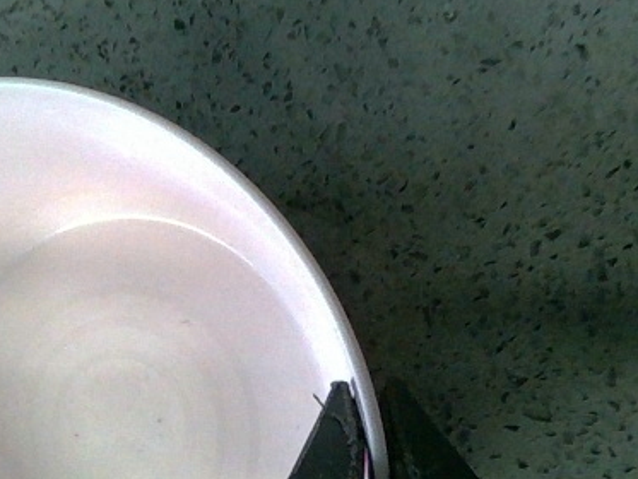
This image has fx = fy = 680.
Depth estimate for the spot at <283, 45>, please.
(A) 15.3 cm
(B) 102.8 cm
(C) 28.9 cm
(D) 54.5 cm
(A)

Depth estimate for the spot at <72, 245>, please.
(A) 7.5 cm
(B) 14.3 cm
(B)

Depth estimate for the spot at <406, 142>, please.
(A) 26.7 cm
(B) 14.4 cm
(B)

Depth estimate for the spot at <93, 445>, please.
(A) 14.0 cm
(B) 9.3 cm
(A)

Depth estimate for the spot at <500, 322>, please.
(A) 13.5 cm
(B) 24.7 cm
(A)

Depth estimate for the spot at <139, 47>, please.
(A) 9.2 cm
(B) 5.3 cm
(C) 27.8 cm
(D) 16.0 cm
(D)

